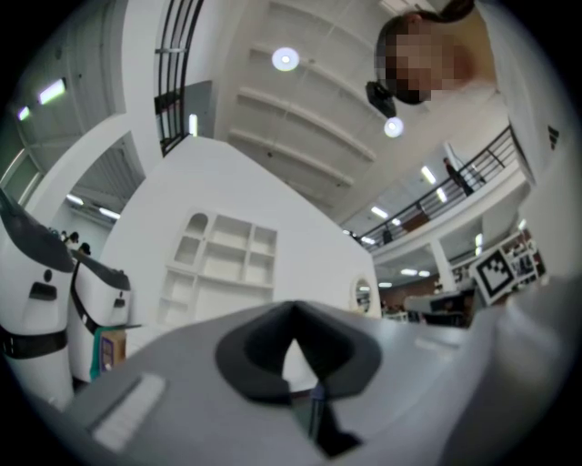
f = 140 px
How far from the camera would you say pixel (x=259, y=106) is in feet? A rough figure will do. Tell me briefly.
=> 12 ft.
Has pixel (x=270, y=291) got more than 2 ft of space between it and the camera? Answer yes or no.
=> Yes
I'm trying to figure out how much farther back pixel (x=243, y=121) is than pixel (x=335, y=270). Any idea in feet? A rough figure will do. Answer in a sentence.
=> Pixel (x=243, y=121) is farther by 7 ft.
